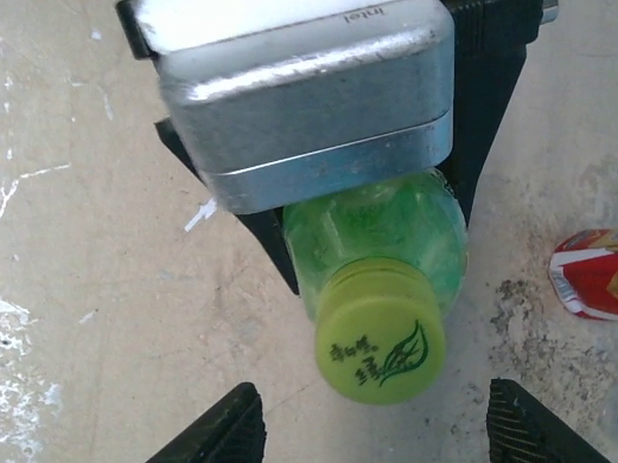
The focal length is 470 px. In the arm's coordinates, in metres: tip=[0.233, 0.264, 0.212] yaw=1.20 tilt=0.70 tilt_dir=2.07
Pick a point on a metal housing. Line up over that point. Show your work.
Metal housing: pixel (310, 96)
Spot straight below the gripper: (359, 395)
Error right in the picture ≈ -0.024 m
Error up in the picture ≈ 0.052 m
Picture right, in the arm's axes = (cos(yaw), sin(yaw)) = (cos(1.20), sin(1.20)) = (0.362, 0.932)
Picture up, in the arm's axes = (-sin(yaw), cos(yaw)) = (-0.932, 0.362)
Move = error right * picture right + error up * picture up = -0.024 * (0.362, 0.932) + 0.052 * (-0.932, 0.362) = (-0.057, -0.004) m
Goal = tip + move = (0.233, 0.264) + (-0.057, -0.004) = (0.176, 0.260) m
Length of the move = sqrt((-0.057)^2 + (-0.004)^2) = 0.057 m
Lined up to begin with (within 0.02 m)? 0.057 >= 0.02, so no
